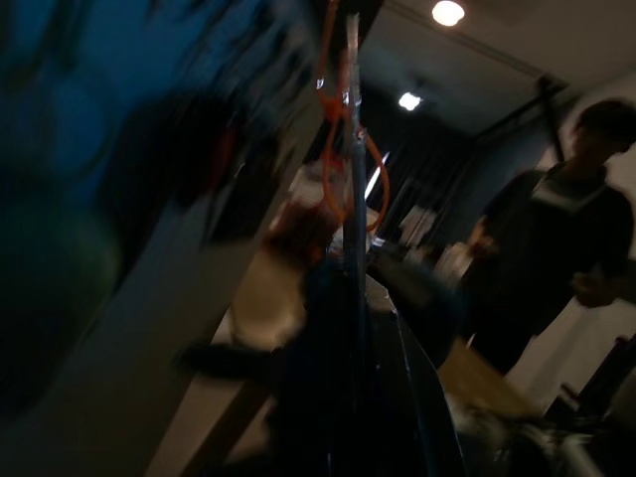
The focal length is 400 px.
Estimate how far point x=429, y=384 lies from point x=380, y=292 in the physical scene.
2.4 cm
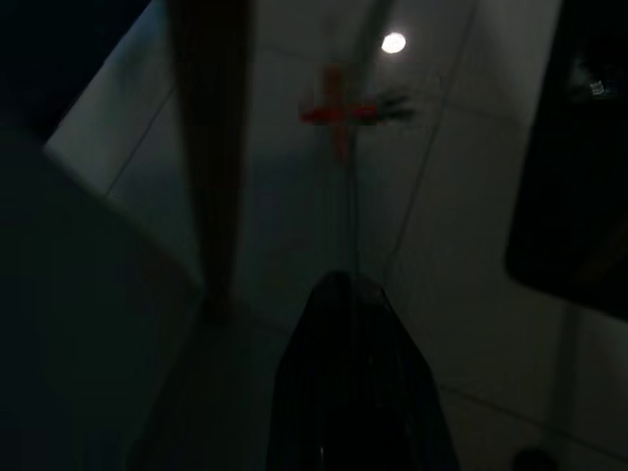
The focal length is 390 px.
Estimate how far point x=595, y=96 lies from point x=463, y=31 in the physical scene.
32.3 cm
